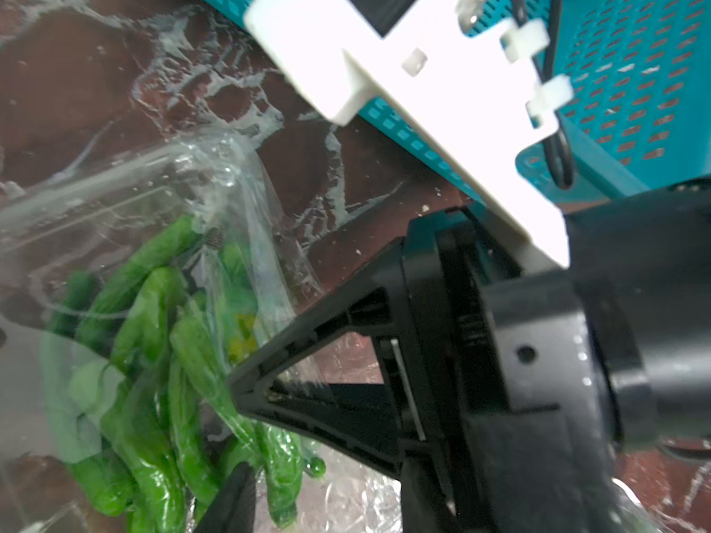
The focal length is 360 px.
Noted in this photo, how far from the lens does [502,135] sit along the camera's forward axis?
9.1cm

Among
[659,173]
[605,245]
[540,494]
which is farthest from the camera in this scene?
[659,173]

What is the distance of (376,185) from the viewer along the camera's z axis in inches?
9.22

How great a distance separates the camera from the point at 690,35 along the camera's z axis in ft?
0.705

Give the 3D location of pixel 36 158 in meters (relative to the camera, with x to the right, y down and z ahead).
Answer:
(-0.163, -0.052, 0.169)

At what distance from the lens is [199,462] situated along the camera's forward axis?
135mm

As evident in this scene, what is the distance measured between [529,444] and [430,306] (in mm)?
33

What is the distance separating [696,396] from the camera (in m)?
0.077

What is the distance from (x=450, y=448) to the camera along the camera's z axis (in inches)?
3.69

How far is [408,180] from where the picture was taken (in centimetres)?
24.3

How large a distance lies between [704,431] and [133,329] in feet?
0.576

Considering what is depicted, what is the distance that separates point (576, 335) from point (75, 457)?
0.177m

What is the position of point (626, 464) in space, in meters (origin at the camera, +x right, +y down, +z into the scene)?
(0.191, 0.132, 0.269)

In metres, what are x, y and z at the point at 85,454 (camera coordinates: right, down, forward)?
(-0.109, 0.071, 0.133)

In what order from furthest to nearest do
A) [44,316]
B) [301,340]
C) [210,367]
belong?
[44,316] > [210,367] > [301,340]

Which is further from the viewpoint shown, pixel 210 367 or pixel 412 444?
pixel 210 367

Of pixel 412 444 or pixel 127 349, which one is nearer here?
pixel 412 444

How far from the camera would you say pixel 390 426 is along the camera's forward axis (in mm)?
115

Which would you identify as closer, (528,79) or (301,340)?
(528,79)

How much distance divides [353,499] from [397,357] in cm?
14.7

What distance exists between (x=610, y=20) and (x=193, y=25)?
0.931 ft

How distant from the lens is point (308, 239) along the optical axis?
0.213 m

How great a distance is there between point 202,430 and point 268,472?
1.22 inches
